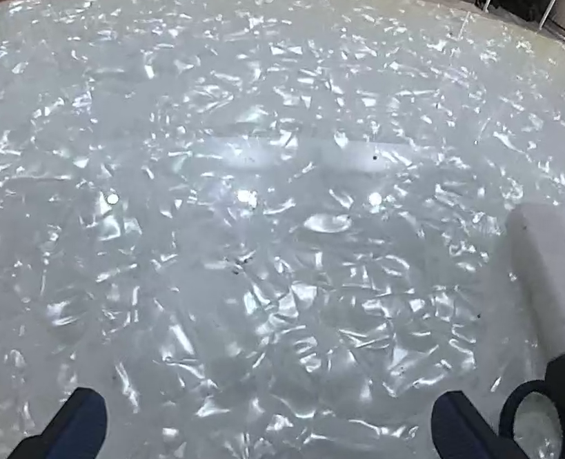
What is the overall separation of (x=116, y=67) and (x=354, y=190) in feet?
0.566

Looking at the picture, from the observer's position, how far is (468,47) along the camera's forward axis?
316mm

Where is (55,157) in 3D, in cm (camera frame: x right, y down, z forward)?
(-12.2, -4.2, 20.3)

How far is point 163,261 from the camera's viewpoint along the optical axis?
0.177 m

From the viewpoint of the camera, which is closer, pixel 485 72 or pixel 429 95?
pixel 429 95

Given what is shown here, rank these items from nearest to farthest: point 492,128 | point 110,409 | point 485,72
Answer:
point 110,409 → point 492,128 → point 485,72

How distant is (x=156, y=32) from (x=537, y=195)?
0.279 meters

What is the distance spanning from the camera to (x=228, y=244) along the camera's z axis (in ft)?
0.606

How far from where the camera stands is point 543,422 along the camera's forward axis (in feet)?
0.500

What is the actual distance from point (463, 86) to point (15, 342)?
0.318 meters

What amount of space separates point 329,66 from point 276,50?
0.123 feet

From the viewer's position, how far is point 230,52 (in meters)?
0.265

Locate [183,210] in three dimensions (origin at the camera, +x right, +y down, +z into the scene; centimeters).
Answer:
(-4.6, -0.9, 19.2)

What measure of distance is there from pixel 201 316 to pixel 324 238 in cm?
6.6

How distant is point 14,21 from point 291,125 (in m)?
0.276

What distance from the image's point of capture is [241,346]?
16.0cm

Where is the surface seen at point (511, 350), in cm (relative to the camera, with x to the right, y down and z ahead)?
(10.8, 5.4, 17.1)

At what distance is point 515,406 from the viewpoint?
0.149m

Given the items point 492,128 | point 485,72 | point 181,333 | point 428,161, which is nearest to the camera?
point 181,333

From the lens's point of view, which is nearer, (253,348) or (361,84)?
(253,348)

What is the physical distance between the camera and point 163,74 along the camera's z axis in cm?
24.6

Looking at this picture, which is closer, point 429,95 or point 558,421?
point 558,421

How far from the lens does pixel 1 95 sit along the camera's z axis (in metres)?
0.228
